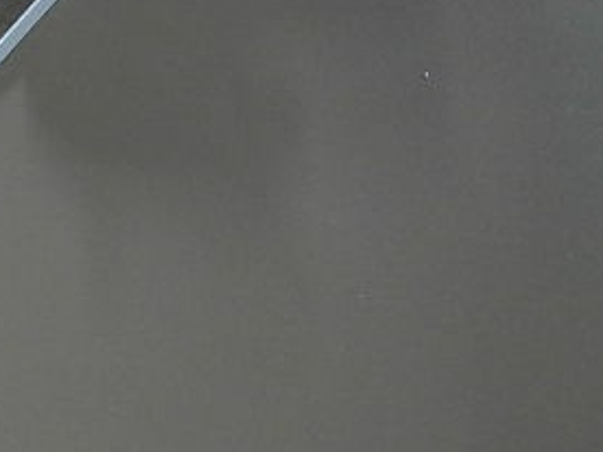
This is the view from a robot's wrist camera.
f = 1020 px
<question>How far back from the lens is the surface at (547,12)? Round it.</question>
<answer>It's about 45 cm away.</answer>
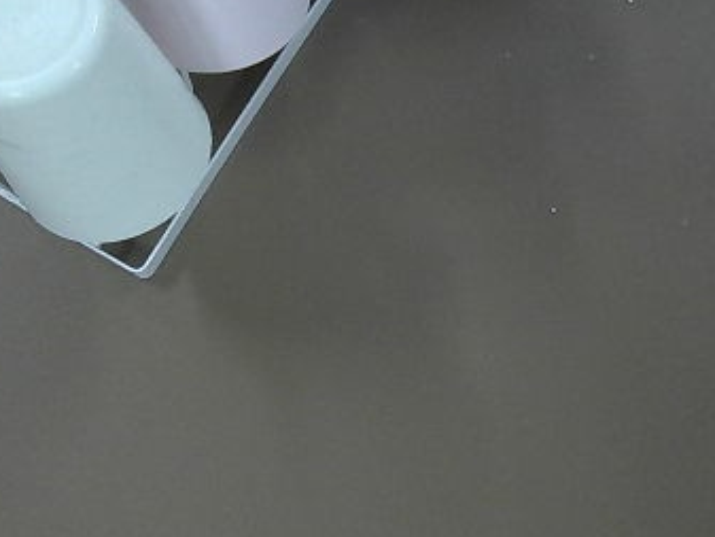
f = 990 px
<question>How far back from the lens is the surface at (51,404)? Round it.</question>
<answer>It's about 44 cm away.</answer>
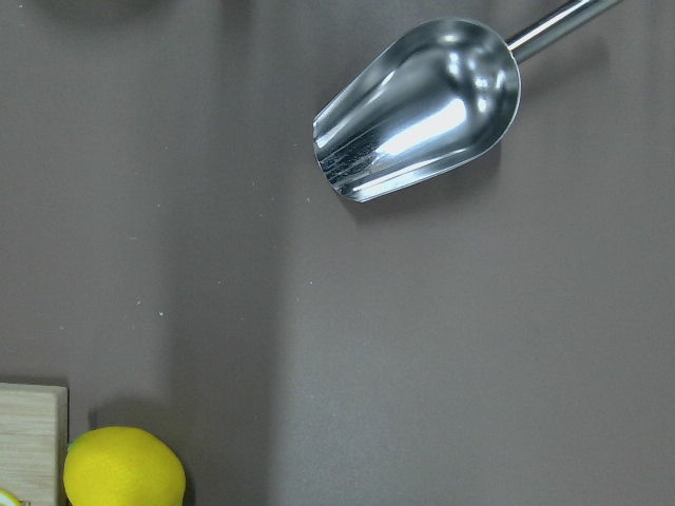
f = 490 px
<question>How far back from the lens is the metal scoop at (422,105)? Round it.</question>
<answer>It's about 35 cm away.</answer>
